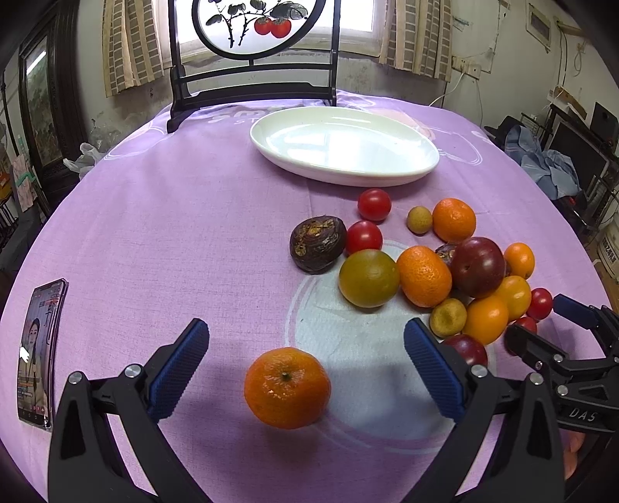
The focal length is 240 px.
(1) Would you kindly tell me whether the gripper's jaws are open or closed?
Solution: They are open.
(2) Give me the range from the camera to the lone mandarin located at (287, 386).
Solution: The lone mandarin located at (287, 386) sits 3.7 inches from the camera.
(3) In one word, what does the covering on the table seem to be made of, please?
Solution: Fabric
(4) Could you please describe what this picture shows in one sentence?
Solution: A two-jawed gripper reaches over a table with a purple cloth, where an orange citrus fruit sits between its jaws near a cluster of assorted small fruits, a pale oval dish, a phone and a dark-framed stand.
